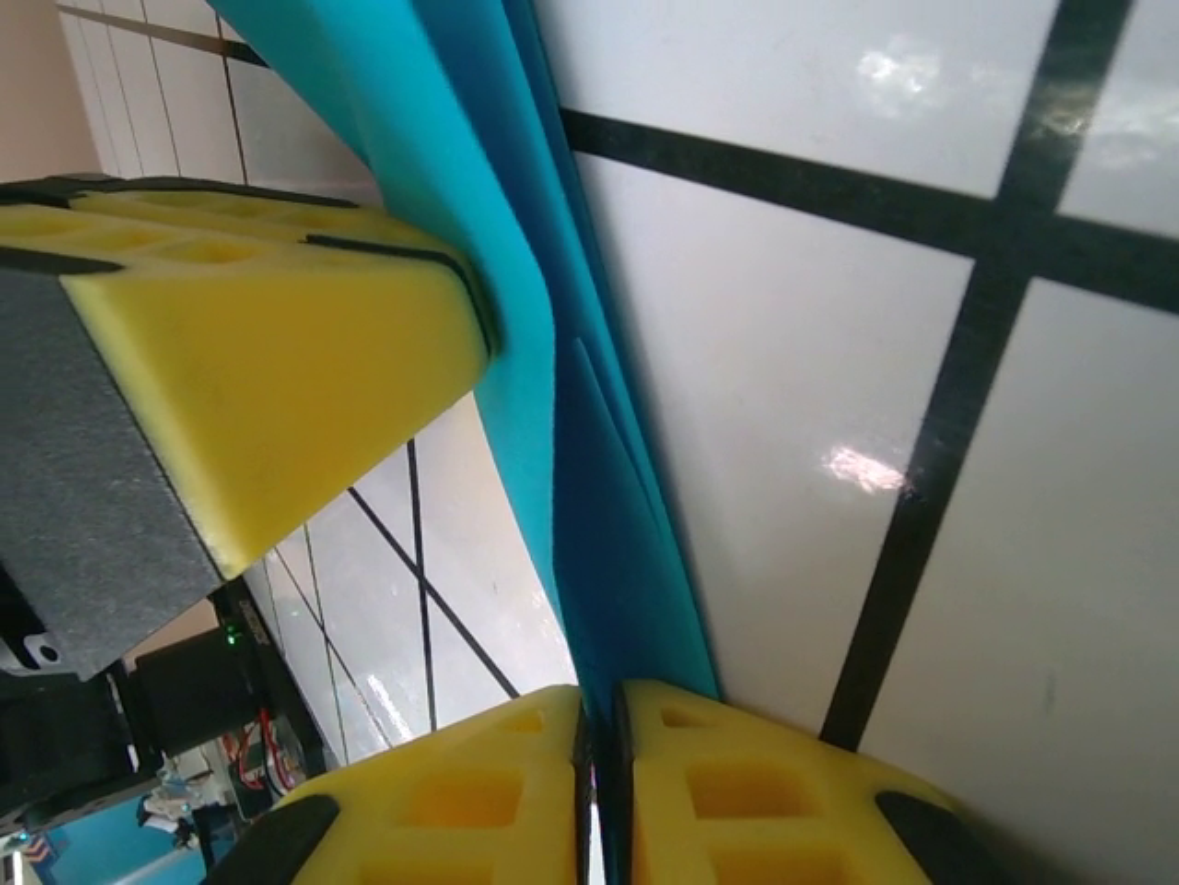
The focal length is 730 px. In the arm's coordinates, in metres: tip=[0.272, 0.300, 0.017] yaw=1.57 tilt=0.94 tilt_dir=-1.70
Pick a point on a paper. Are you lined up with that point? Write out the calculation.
Paper: pixel (618, 535)
Where the gripper would land if lowered straight down: (604, 719)
Offset right in the picture ≈ 0.000 m
Offset up in the picture ≈ 0.026 m
Picture right, in the arm's axes = (cos(yaw), sin(yaw)) = (cos(1.57), sin(1.57)) = (0.001, 1.000)
Picture up, in the arm's axes = (-sin(yaw), cos(yaw)) = (-1.000, 0.001)
Move = offset right × picture right + offset up × picture up = 0.000 × (0.001, 1.000) + 0.026 × (-1.000, 0.001) = (-0.026, 0.000) m
Goal = tip + move = (0.272, 0.300) + (-0.026, 0.000) = (0.246, 0.300) m
Length of the move = √((-0.026)² + 0.000²) = 0.026 m
Lined up (within 0.02 m)? 0.026 ≥ 0.02, so no
